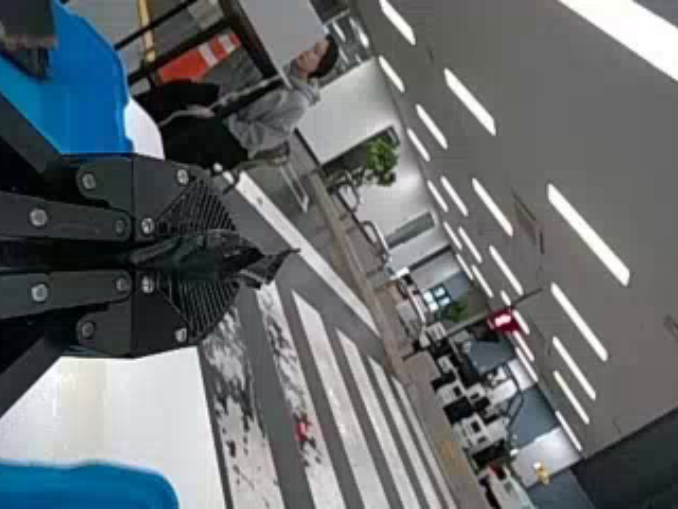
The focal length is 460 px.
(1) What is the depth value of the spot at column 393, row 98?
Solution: It's 850 centimeters away.
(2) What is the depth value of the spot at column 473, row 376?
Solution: It's 971 centimeters away.
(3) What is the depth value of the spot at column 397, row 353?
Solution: It's 707 centimeters away.
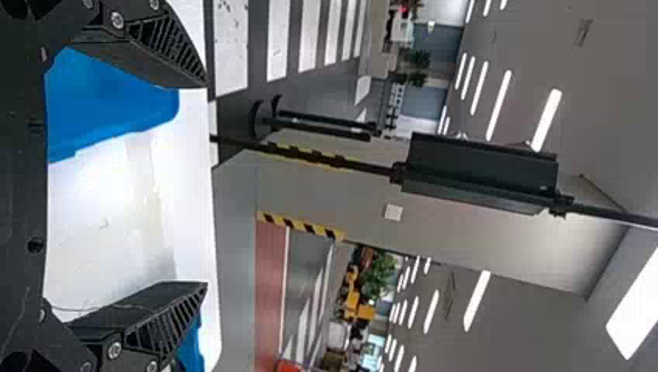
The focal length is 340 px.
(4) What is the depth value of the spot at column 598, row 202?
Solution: It's 238 centimeters away.
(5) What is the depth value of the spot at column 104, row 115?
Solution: It's 39 centimeters away.
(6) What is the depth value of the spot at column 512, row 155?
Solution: It's 165 centimeters away.
